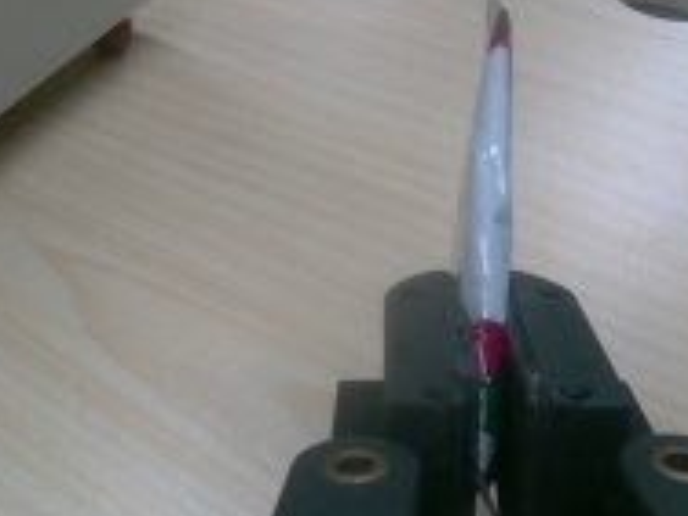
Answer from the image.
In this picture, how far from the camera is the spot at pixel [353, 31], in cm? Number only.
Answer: 30.8
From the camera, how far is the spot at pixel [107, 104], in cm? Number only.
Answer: 27.3
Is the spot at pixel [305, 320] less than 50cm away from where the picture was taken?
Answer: yes
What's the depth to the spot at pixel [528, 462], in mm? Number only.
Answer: 77
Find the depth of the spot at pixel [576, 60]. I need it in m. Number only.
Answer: 0.297
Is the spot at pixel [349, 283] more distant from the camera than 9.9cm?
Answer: yes
